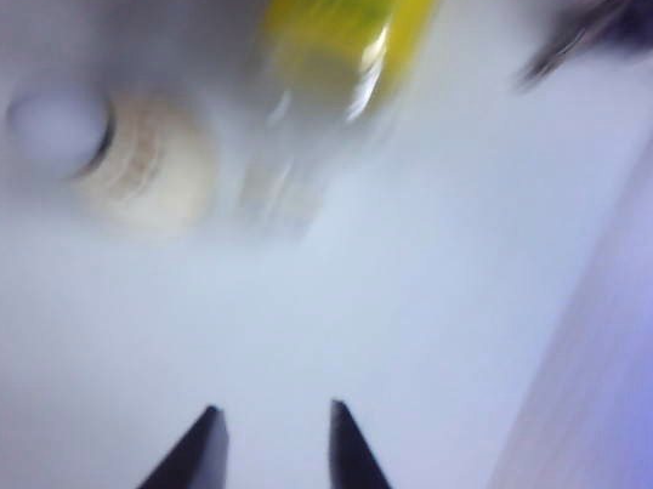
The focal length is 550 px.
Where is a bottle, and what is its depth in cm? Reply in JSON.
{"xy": [135, 154], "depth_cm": 19.3}
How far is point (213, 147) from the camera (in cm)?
24.2
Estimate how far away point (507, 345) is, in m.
0.223
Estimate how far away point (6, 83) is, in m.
0.253
